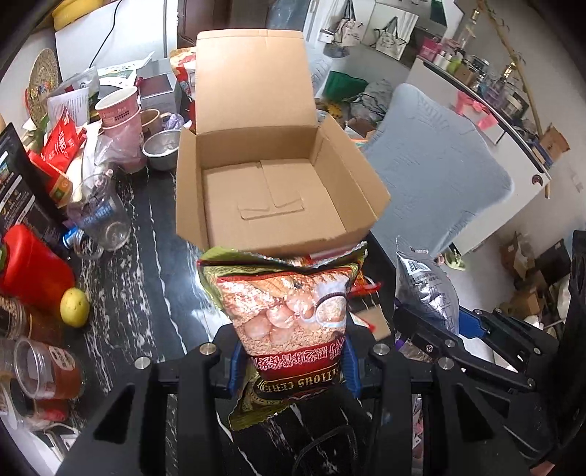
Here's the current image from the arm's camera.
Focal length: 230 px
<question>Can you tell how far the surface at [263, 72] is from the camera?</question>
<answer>32.5cm</answer>
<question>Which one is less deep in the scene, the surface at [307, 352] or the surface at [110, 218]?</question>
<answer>the surface at [307, 352]</answer>
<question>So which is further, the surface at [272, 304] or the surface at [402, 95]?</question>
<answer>the surface at [402, 95]</answer>
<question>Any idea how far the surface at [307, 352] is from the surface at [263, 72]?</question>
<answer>44.7cm</answer>
